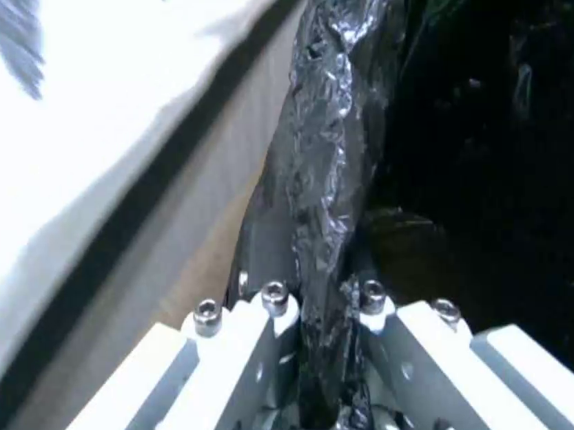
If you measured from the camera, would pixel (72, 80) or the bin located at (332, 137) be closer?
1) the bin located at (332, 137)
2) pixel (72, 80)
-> 1)
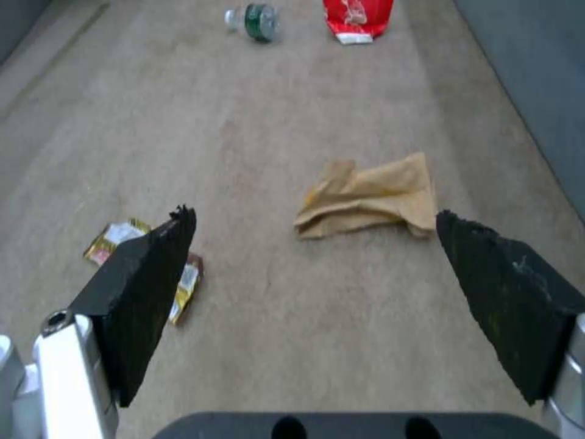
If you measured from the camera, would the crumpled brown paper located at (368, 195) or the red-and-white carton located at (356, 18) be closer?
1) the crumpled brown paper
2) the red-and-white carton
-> 1)
